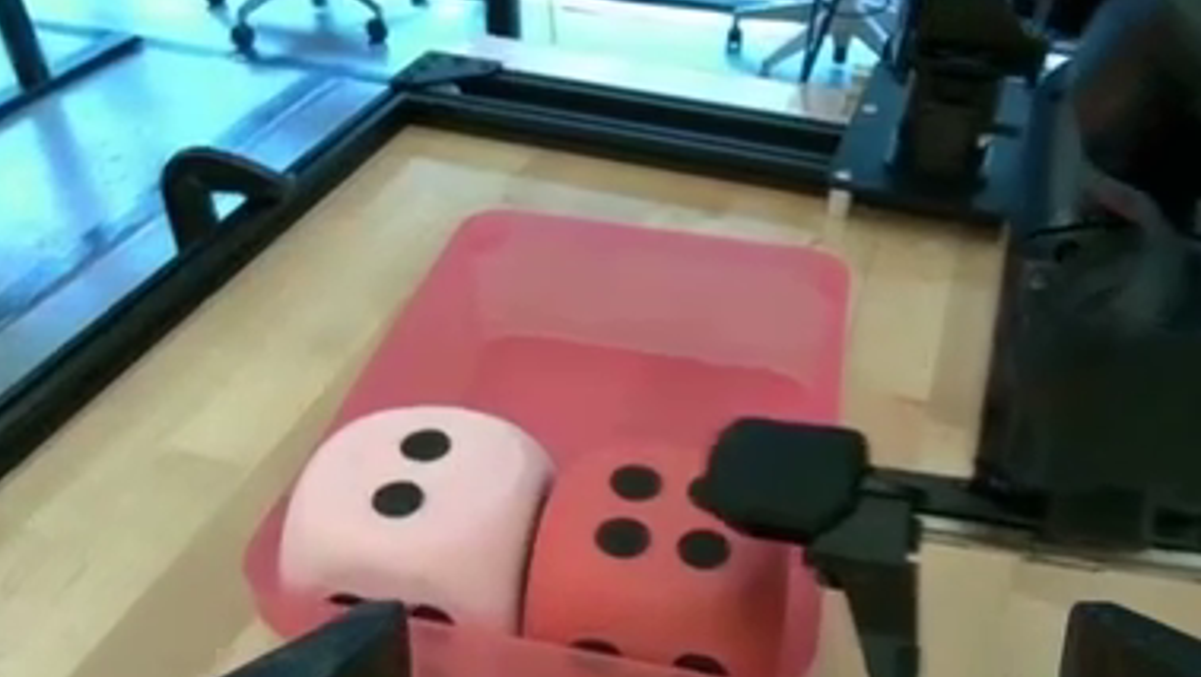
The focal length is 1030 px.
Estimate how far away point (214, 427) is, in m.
0.47
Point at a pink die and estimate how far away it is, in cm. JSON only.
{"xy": [427, 475], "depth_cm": 33.4}
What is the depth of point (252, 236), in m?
0.57
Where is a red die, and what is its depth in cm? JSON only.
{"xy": [656, 586], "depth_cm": 30.8}
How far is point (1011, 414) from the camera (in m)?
0.23
